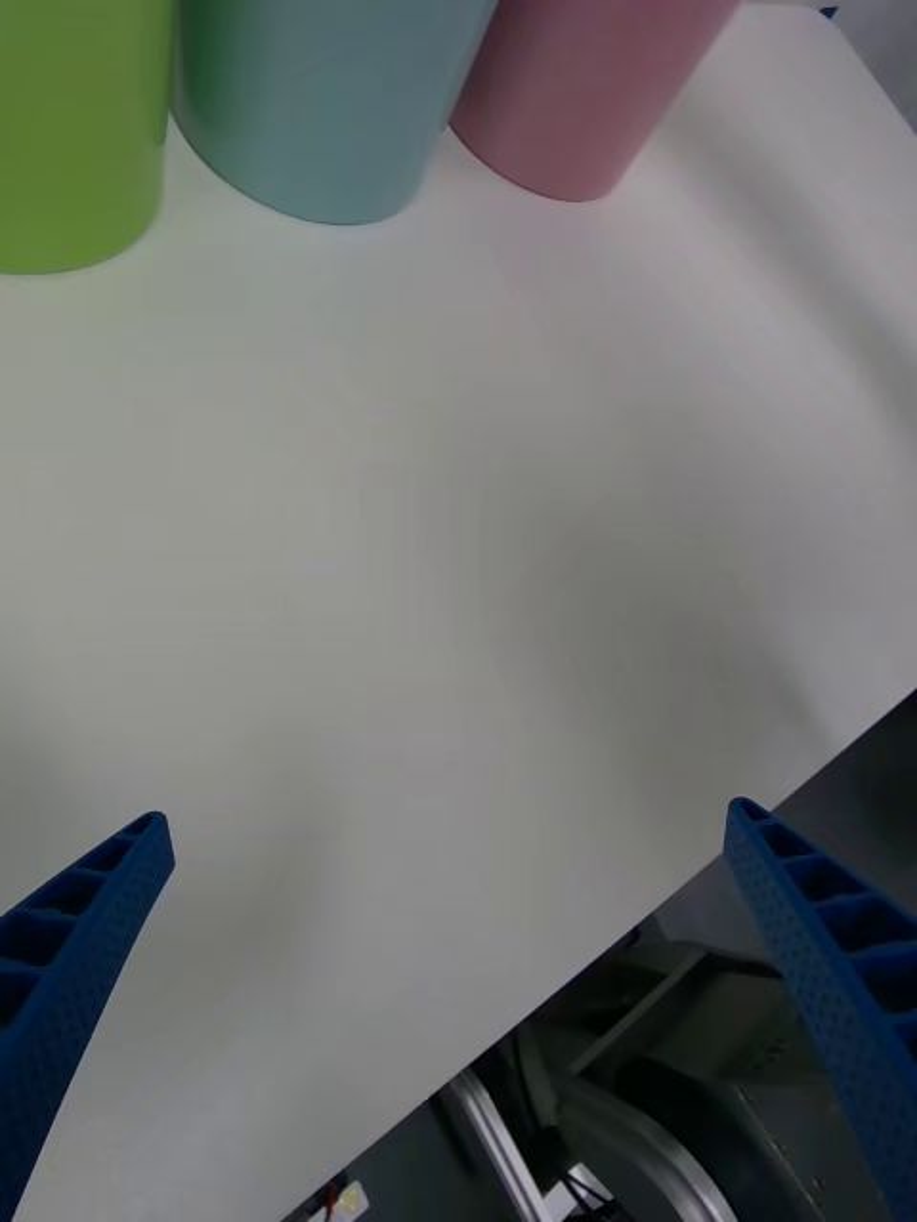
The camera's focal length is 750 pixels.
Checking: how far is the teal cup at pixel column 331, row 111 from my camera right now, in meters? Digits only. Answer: 0.360
